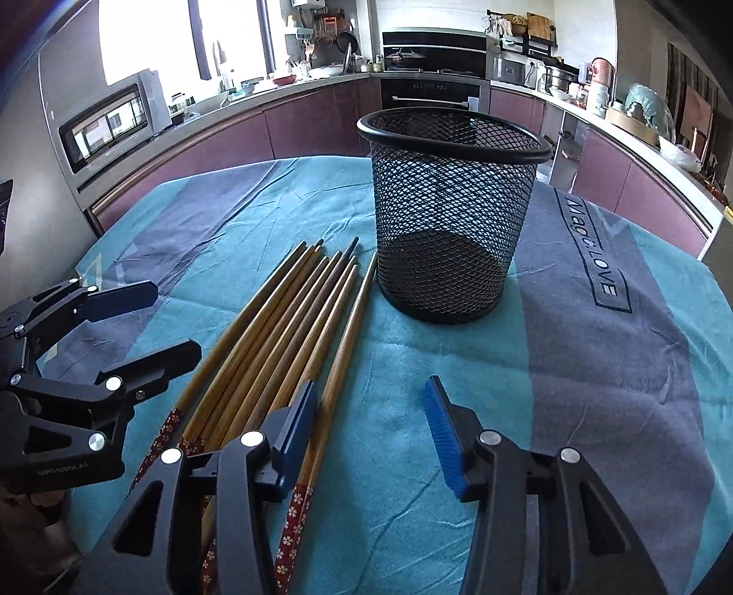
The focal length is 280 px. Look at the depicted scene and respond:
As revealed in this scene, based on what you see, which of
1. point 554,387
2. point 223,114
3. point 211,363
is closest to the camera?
point 554,387

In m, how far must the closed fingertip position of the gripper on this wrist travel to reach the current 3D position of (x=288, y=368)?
0.044

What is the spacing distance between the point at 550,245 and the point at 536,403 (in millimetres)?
143

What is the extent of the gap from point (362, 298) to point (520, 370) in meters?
0.098

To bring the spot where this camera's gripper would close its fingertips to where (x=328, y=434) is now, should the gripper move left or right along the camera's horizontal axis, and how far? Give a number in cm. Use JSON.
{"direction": "left", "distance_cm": 1.9}

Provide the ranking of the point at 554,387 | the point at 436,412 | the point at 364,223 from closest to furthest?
the point at 436,412 < the point at 554,387 < the point at 364,223

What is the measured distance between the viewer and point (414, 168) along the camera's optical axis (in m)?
0.096

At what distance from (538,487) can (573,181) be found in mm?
1766

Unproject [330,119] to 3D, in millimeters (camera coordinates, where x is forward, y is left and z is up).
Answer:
(1350, 221, 1160)

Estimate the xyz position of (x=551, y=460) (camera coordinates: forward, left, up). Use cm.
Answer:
(6.4, -5.6, -4.4)

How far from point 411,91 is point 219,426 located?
239.2 cm

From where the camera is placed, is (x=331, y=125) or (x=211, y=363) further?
(x=331, y=125)

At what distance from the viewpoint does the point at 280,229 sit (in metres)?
0.225

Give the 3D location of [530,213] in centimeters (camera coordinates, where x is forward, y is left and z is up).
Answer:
(21.8, -15.2, 9.7)

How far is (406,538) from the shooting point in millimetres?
87

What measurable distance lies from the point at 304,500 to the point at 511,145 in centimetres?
20.3

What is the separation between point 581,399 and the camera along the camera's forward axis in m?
0.113

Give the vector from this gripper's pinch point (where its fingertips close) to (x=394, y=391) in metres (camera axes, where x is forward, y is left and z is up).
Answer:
(0.001, -0.011, 0.001)

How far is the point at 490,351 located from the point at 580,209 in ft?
0.730

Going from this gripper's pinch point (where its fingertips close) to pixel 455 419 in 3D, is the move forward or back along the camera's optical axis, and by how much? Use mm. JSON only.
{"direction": "back", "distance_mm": 42}

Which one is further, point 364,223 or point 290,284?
point 364,223

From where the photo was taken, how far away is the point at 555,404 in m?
0.115

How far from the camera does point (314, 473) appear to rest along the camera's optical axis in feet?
0.344

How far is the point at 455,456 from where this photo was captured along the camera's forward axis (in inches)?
2.91

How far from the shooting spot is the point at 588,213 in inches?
8.51

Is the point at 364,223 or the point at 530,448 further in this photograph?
the point at 364,223

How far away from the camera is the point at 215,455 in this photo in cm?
7.3
